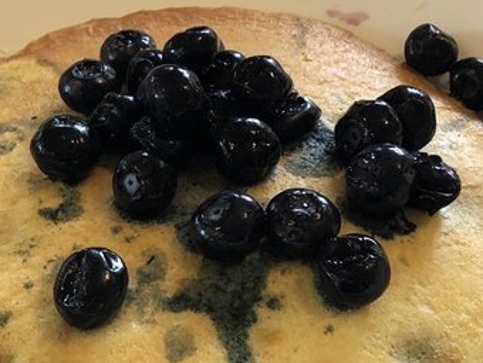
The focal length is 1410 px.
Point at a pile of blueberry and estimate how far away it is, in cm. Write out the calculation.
Location: (243, 150)
Edges: (39, 133), (456, 192)
Apparent size = √((456 - 39)² + (192 - 133)²) = 421 px
Real size ≈ 8.7 cm
Depth = focal length · real size / apparent size = 1410 · 8.7 / 421 = 29.1 cm
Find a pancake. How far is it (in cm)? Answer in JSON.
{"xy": [202, 339], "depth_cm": 27.6}
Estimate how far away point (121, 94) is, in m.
0.309
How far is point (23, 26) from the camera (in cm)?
36.0
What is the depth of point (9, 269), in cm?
29.3
